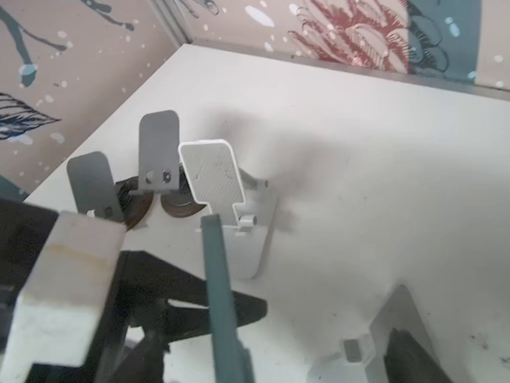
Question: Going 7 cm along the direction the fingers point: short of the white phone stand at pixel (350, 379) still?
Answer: yep

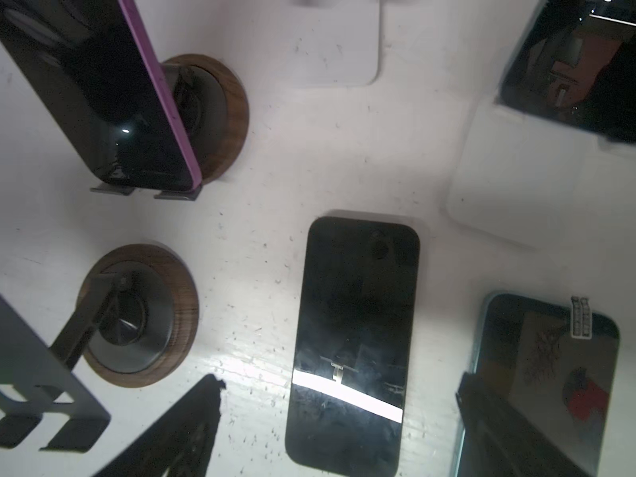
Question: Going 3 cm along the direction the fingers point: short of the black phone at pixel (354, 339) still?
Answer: yep

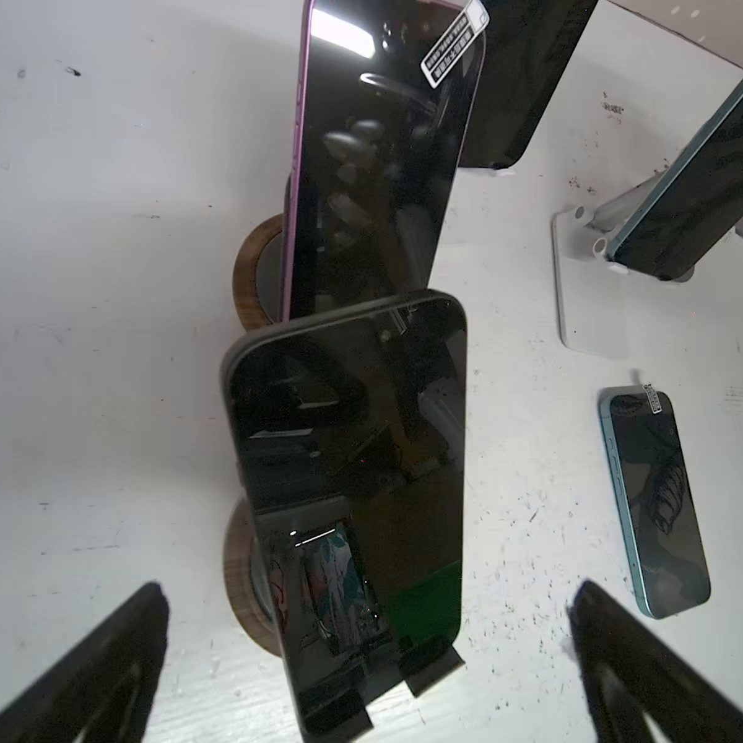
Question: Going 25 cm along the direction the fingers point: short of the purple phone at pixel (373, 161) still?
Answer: nope

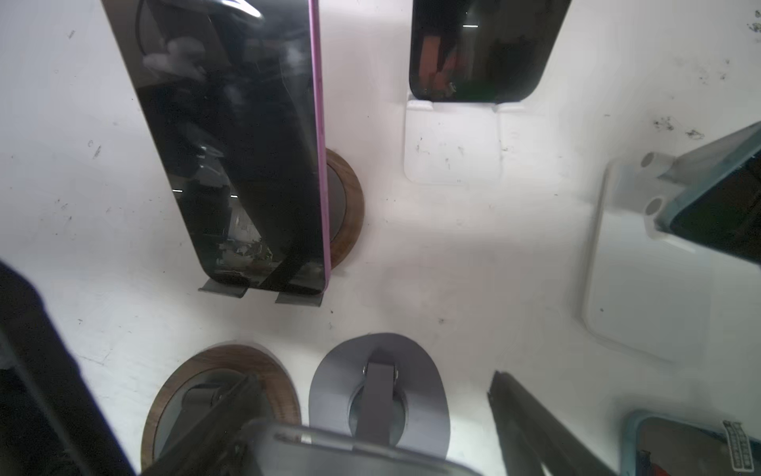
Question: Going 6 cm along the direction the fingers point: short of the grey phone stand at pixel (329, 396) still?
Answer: nope

